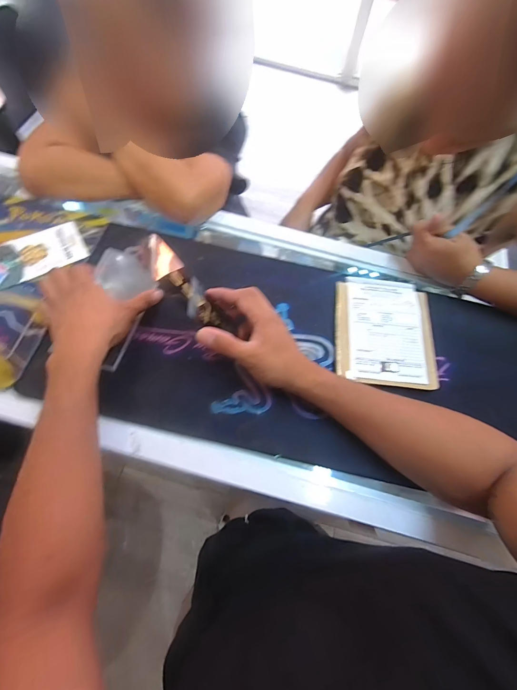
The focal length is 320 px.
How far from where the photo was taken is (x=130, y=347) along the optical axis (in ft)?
1.412

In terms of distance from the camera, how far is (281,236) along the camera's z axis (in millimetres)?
554

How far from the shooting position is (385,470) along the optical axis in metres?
0.380

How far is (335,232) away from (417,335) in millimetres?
327

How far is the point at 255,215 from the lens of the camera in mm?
2051

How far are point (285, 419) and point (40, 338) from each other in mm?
343

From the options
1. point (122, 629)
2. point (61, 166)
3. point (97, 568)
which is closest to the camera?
point (97, 568)

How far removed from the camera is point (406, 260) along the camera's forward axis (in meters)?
0.530

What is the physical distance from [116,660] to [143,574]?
244 millimetres

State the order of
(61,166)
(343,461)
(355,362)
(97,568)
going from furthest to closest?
(61,166), (355,362), (343,461), (97,568)

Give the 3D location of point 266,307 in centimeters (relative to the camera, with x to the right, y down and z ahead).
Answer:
(1.0, -4.7, 39.9)

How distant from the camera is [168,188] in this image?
482 mm

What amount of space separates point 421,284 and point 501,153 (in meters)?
0.215

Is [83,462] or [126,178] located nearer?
[83,462]

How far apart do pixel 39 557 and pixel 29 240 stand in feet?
1.455

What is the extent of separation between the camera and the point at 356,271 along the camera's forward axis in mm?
564

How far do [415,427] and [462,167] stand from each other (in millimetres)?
433

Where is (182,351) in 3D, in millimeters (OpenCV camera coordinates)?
(-104, 9, 437)

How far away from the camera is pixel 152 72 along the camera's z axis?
48.8cm

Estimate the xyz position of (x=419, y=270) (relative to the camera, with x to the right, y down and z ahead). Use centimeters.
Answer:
(26.4, -12.1, 52.0)

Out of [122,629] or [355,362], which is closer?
[355,362]

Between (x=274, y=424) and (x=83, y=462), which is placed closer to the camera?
(x=83, y=462)

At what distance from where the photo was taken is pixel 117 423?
1.262ft
